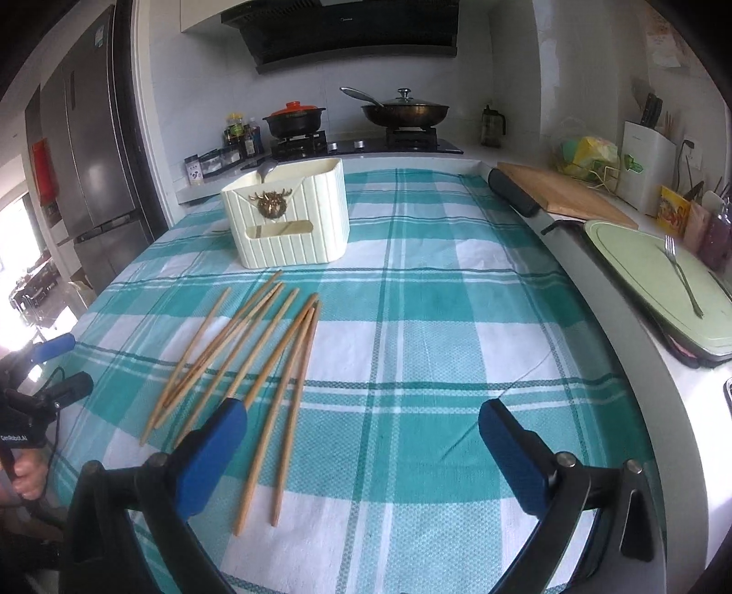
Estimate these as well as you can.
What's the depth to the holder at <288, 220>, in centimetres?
around 33.4 cm
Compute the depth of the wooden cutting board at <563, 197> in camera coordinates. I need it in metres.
around 0.352 m
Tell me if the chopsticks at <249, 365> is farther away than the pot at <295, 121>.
no
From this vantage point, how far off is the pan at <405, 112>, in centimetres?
around 72.5 cm
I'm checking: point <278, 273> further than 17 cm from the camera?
yes
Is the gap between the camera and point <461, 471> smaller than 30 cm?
yes
